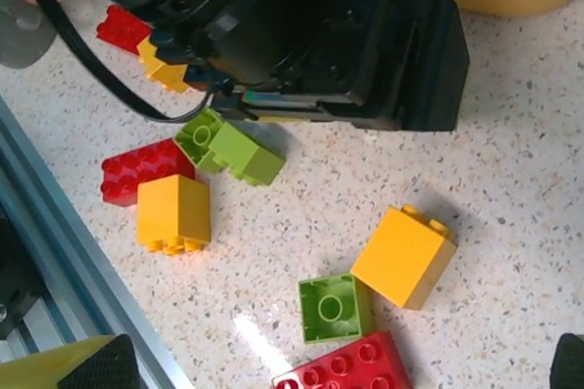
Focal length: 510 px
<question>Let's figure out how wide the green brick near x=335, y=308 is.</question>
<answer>Approximately 3.6 centimeters</answer>
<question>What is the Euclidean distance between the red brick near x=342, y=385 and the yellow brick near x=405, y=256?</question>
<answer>Approximately 7.1 centimeters</answer>
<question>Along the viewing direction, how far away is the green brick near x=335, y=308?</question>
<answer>Approximately 25.8 centimeters</answer>
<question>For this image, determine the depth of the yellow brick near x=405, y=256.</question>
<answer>Approximately 23.5 centimeters</answer>
